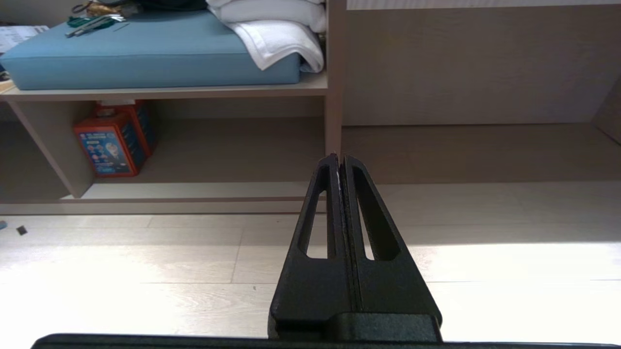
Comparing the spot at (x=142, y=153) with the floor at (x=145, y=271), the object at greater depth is the spot at (x=142, y=153).
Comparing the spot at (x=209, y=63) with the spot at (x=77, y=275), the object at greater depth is the spot at (x=77, y=275).
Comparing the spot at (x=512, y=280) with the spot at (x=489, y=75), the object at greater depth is the spot at (x=489, y=75).
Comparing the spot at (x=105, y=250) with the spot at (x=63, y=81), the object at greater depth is the spot at (x=105, y=250).
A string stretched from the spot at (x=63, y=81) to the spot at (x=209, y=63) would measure 37 cm.
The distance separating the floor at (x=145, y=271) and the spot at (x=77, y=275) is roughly 19 cm.
